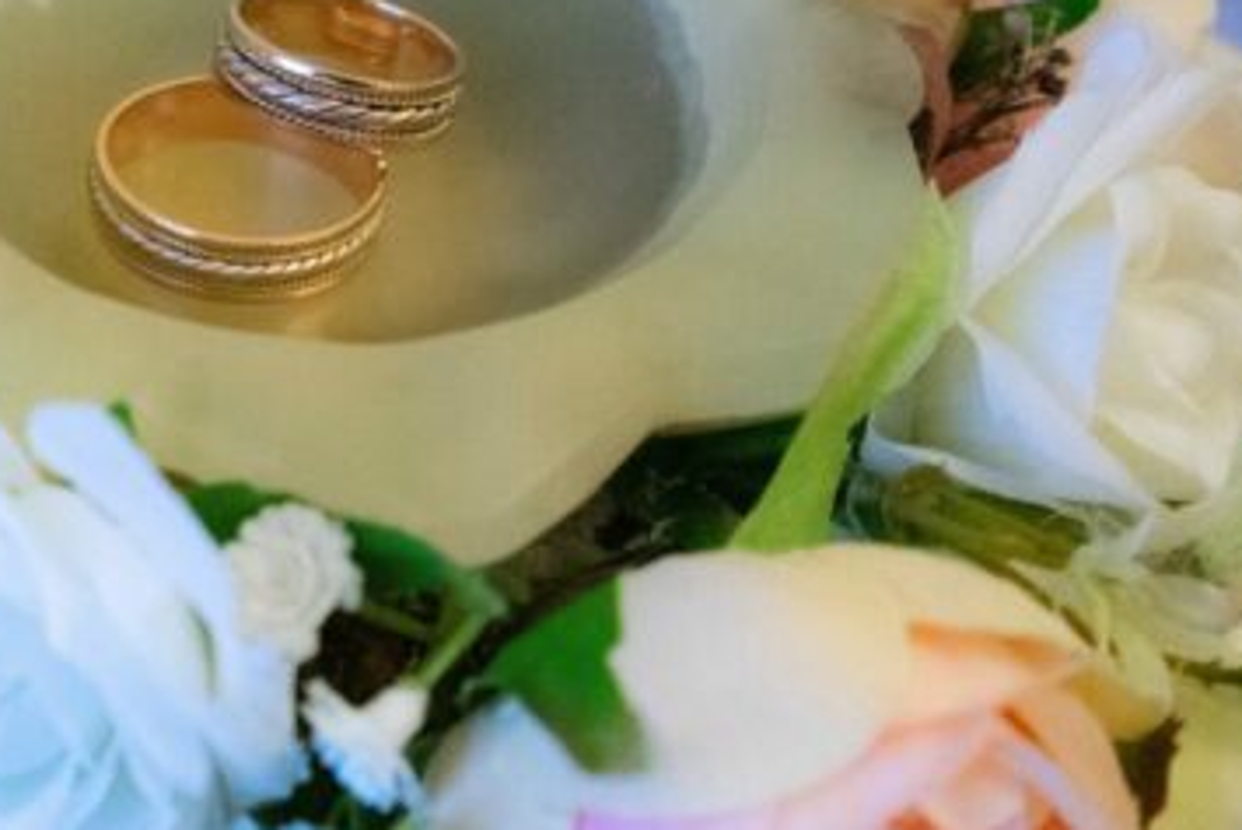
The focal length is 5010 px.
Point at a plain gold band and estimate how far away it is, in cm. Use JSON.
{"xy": [215, 243], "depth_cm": 38.4}
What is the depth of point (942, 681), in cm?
34.6
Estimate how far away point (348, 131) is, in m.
0.400
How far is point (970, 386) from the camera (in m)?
0.376
